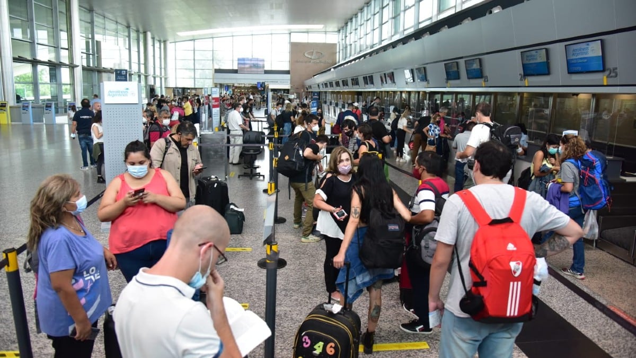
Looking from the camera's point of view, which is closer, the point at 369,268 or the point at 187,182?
the point at 369,268

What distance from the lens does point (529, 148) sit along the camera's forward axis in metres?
10.3

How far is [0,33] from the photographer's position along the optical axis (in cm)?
2392

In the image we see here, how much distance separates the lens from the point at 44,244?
252 cm

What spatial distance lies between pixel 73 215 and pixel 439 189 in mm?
2913

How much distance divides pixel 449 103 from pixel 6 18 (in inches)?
929

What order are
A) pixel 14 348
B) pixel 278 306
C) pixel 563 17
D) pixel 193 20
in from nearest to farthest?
pixel 14 348 → pixel 278 306 → pixel 563 17 → pixel 193 20

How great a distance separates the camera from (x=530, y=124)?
1060cm

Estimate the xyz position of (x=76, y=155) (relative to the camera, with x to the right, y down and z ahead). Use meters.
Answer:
(-7.86, -0.78, 14.73)

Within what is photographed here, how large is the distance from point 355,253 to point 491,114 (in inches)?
403

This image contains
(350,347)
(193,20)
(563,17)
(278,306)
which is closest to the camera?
(350,347)

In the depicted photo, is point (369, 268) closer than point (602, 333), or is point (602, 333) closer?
point (369, 268)

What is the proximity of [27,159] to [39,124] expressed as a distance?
15.4 metres

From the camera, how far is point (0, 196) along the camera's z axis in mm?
8773

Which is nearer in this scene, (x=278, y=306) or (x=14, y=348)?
(x=14, y=348)

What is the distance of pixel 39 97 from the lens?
29312mm

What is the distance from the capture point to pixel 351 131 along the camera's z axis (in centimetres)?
886

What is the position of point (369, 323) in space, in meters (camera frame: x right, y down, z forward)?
(0.42, 1.18, 3.70)

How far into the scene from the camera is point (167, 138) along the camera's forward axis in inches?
213

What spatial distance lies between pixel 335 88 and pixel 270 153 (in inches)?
1075

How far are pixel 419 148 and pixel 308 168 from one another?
730 centimetres

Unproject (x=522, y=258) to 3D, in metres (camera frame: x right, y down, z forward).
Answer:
(0.99, 0.38, 2.20)

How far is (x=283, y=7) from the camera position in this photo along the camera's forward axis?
1571 inches
